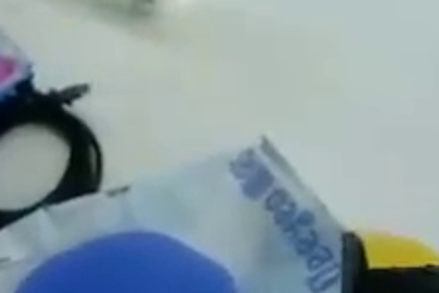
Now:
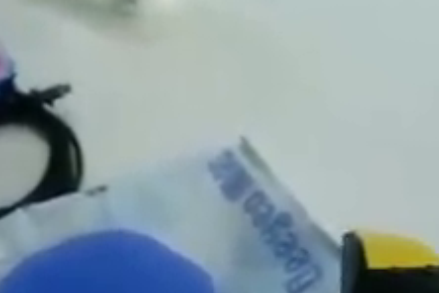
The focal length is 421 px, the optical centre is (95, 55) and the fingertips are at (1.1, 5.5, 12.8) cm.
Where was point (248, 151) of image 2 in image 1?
[269, 150]
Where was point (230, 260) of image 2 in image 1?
[252, 258]
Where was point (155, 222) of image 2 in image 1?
[176, 222]
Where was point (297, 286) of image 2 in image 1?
[319, 283]
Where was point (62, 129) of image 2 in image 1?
[81, 130]
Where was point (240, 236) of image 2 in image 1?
[262, 234]
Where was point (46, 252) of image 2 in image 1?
[67, 253]
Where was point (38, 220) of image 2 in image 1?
[58, 221]
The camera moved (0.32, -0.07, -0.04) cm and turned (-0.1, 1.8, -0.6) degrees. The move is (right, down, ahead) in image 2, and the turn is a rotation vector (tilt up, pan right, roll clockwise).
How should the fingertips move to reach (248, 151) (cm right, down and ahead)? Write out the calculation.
In image 1: (269, 150)
Lens distortion: too large to triangulate
Depth ≈ 20.0 cm
Right of the camera ≈ 7.8 cm
Down from the camera ≈ 4.9 cm
Offset = (right, down, depth) - fingertips = (7.8, 4.9, 20.0) - (1.1, 5.5, 12.8) = (6.7, -0.6, 7.2) cm
Between the fingers? no
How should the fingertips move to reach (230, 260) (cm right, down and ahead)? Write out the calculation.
In image 1: (252, 258)
Lens distortion: too large to triangulate
Depth ≈ 16.4 cm
Right of the camera ≈ 6.0 cm
Down from the camera ≈ 9.1 cm
Offset = (right, down, depth) - fingertips = (6.0, 9.1, 16.4) - (1.1, 5.5, 12.8) = (4.9, 3.6, 3.6) cm
Between the fingers? no
